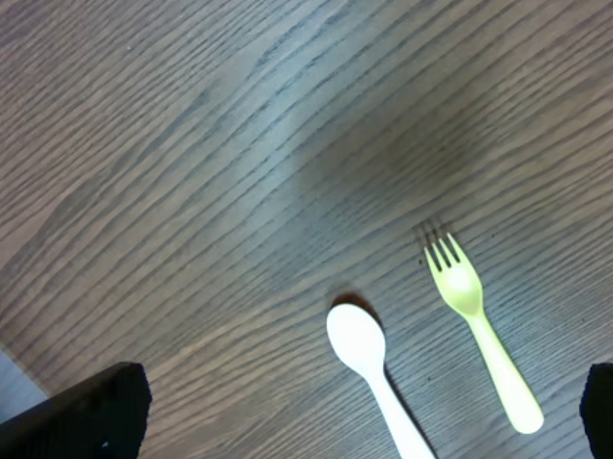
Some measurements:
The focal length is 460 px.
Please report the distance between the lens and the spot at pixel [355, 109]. 0.255 meters
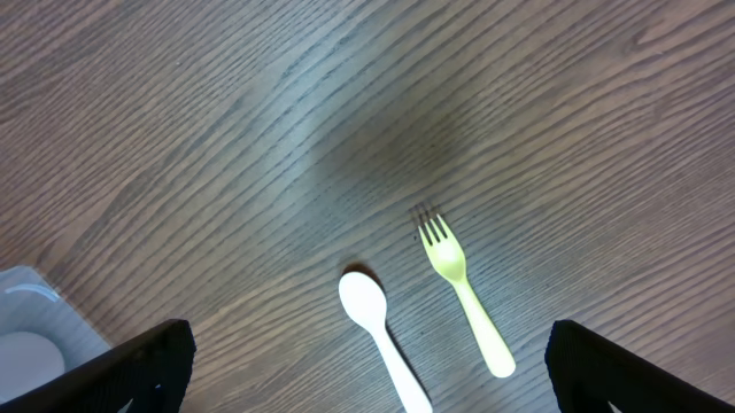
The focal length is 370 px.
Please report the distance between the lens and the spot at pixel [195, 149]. 0.266 meters
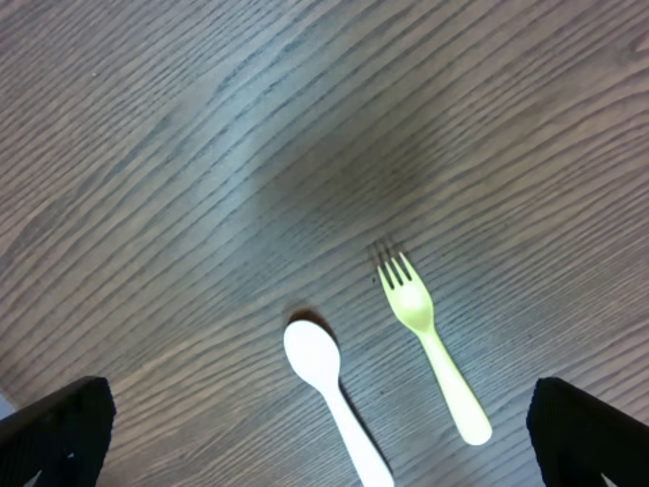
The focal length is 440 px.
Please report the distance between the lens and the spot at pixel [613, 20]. 0.244 meters
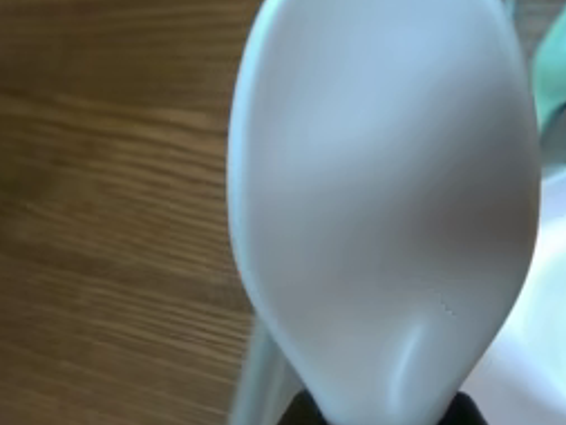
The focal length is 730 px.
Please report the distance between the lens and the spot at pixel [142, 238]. 0.346 meters
